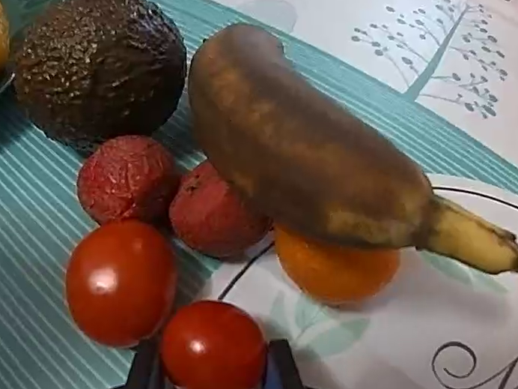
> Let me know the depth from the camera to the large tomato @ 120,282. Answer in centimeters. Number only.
12.1
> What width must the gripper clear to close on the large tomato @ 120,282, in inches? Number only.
1.3
